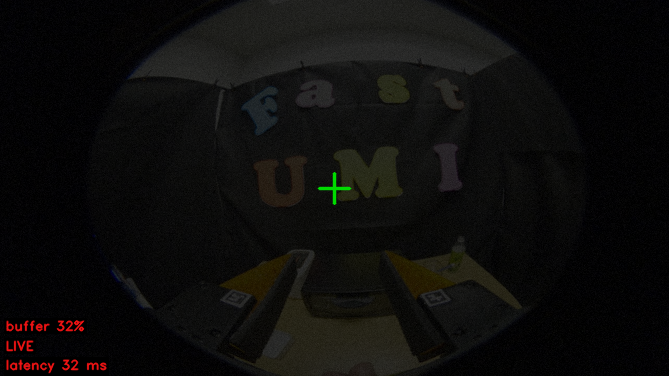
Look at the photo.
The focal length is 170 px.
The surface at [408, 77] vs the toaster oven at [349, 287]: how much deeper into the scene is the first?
Approx. 46.4 centimetres
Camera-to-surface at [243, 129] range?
Approx. 96.7 centimetres
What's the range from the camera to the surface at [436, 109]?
Approx. 81.4 centimetres
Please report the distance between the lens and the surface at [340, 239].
Approx. 88.4 centimetres
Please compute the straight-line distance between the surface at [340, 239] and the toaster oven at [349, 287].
Approx. 50.4 centimetres
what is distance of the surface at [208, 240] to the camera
Approx. 77.2 centimetres
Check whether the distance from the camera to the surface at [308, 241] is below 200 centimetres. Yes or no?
Yes
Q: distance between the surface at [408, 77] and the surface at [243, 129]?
Approx. 123.0 centimetres
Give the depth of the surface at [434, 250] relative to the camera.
Approx. 82.2 centimetres
